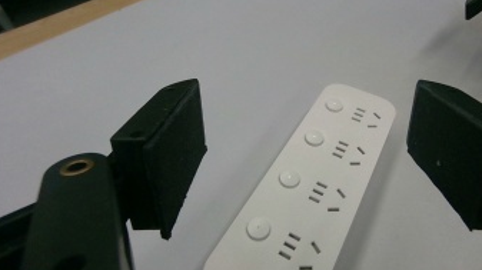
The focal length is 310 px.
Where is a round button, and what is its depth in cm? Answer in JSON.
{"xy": [258, 227], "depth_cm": 19.3}
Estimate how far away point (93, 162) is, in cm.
7.3
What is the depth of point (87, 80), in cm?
33.9
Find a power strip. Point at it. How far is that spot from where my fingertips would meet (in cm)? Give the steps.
Where the fingertips would meet: at (298, 101), depth ~ 10.8 cm
Power strip: at (279, 246), depth ~ 18.8 cm
Ahead = object depth - fingertip depth = 18.8 - 10.8 = 8.0 cm
Right of the fingertips ~ -0.8 cm
Down from the fingertips ~ 8.5 cm
Straight-line distance = sqrt(ahead**2 + right**2 + down**2) = sqrt(8.0**2 + (-0.8)**2 + 8.5**2) = 11.7 cm
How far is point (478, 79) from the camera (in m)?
0.354
